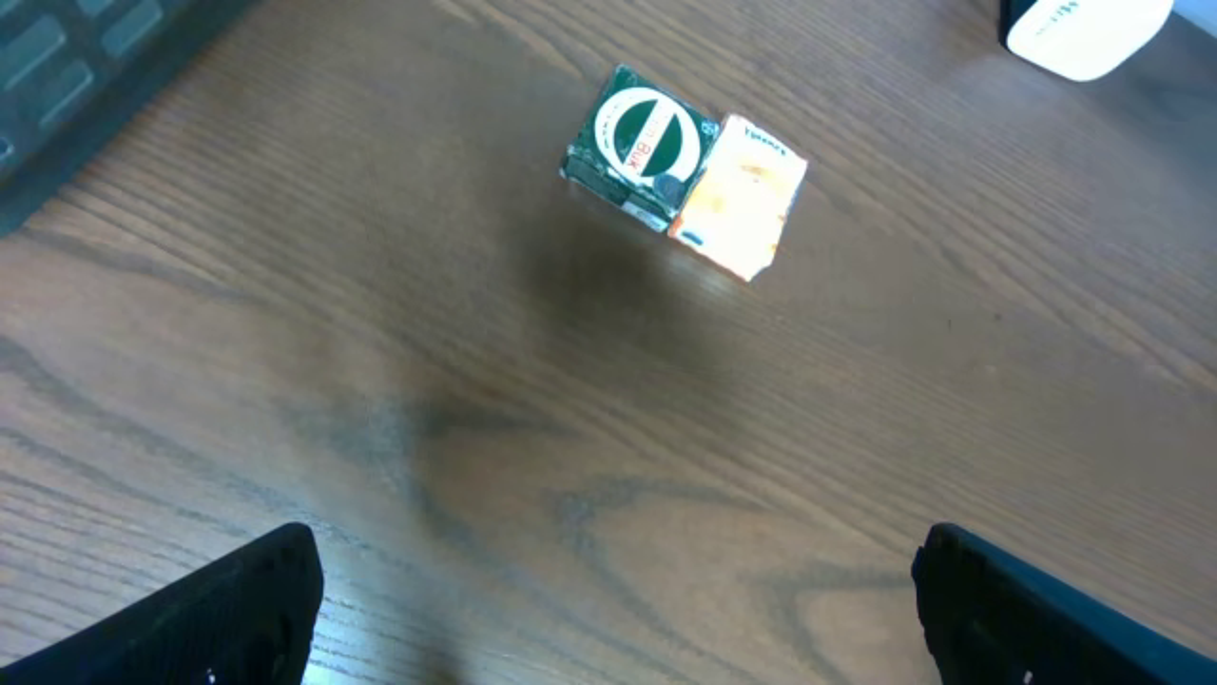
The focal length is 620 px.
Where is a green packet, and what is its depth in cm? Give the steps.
Pixel: (643, 141)
Endpoints: (588, 117), (695, 182)
Size in the image = √((695 - 588)² + (182 - 117)²) = 125 px
True size ≈ 6.2 cm
Depth = focal length × true size / size in the image = 620 × 6.2 / 125 = 30.8 cm
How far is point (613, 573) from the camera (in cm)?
27.7
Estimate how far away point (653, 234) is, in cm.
32.5
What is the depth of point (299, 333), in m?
0.262
